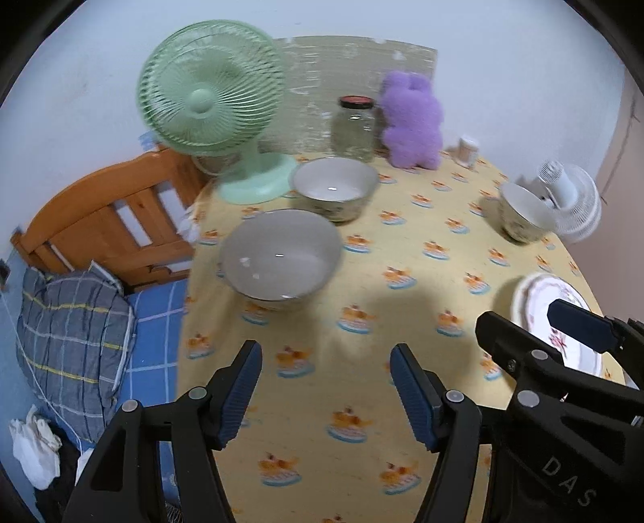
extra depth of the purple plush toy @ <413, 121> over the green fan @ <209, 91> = 18.5 cm
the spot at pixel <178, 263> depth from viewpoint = 70.3 cm
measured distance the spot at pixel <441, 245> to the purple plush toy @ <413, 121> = 26.7 cm
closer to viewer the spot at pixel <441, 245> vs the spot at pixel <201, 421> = the spot at pixel <201, 421>
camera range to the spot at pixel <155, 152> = 40.1 cm
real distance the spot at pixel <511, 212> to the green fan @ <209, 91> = 45.5 cm
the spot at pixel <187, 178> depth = 46.9 cm
